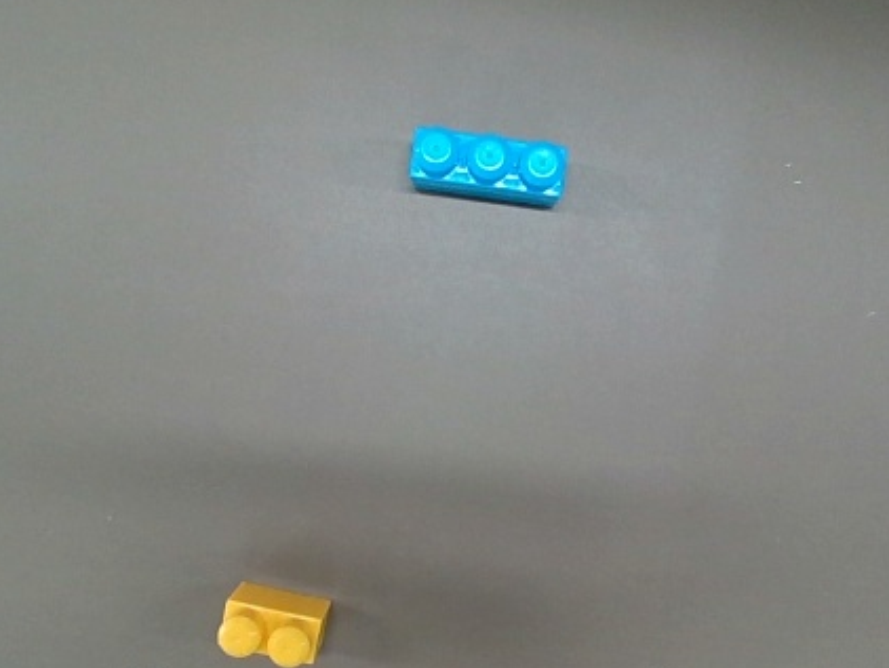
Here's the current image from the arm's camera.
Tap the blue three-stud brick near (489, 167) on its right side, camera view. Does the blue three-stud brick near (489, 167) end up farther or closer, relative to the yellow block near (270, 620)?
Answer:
closer
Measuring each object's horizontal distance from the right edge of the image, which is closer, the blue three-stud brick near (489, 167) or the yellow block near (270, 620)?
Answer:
the blue three-stud brick
